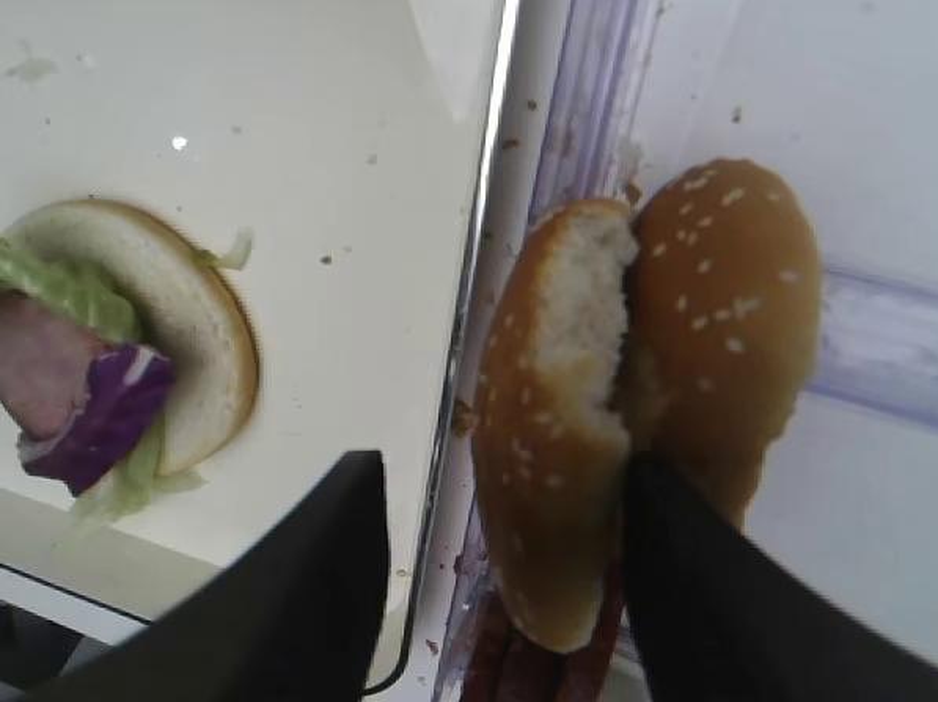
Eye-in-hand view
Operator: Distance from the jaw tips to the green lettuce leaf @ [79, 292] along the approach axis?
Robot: Approximately 9.9 cm.
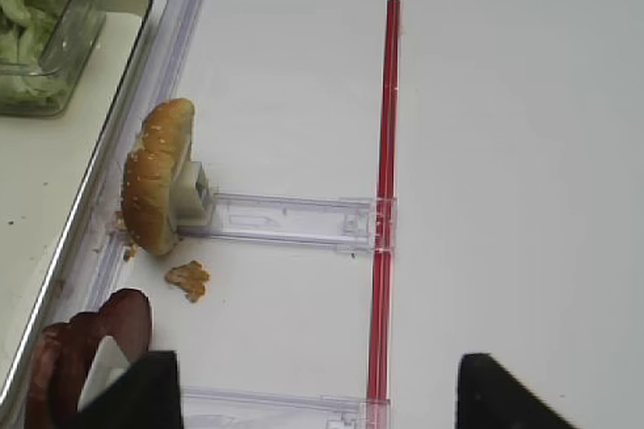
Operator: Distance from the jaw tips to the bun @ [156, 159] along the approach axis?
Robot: Approximately 22.4 cm.
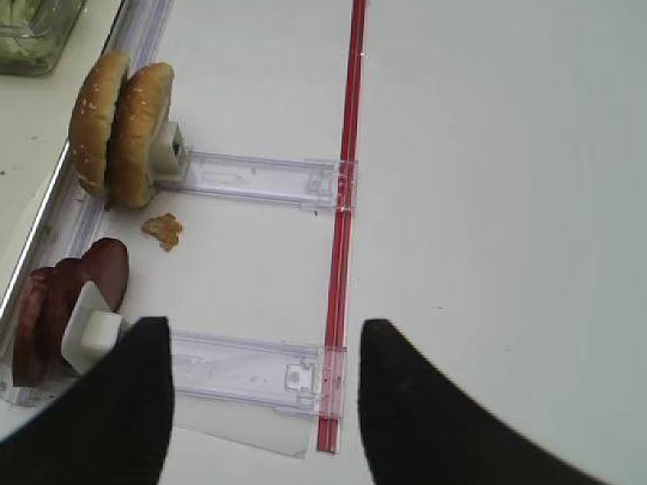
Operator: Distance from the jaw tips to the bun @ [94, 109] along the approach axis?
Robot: Approximately 20.9 cm.
